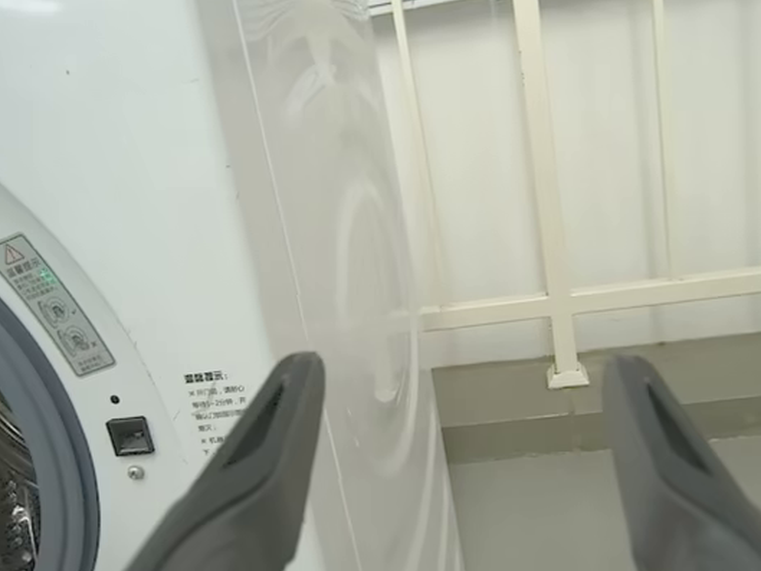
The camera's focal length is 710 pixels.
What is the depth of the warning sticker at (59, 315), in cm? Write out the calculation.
True span ≈ 7.9 cm
Edge pixels: (3, 242), (100, 369)
Apparent span = √((100 - 3)² + (369 - 242)²) = 160 px
Depth = focal length × true span / apparent span = 710 × 7.9 / 160 = 35.1 cm
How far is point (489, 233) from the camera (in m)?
1.385
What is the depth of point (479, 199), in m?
1.366
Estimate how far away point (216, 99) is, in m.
0.309
